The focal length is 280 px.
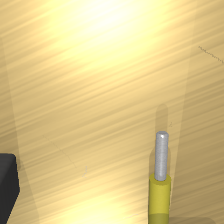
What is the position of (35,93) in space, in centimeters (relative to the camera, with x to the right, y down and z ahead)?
(-2.4, -0.6, 8.8)

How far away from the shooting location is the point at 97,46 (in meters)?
0.083

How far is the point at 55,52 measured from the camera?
3.27 inches

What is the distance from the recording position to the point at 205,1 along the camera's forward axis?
79 mm

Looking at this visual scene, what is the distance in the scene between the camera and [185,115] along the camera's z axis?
9.3 cm

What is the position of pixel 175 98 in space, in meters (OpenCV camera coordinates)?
(0.020, -0.004, 0.091)

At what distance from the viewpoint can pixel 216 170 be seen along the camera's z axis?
0.103 meters

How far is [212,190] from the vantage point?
106 millimetres

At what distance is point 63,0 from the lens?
0.254 feet

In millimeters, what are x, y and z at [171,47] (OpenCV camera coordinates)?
(18, -19, 84)

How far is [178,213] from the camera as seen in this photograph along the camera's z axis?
0.110 metres

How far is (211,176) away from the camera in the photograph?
0.340ft
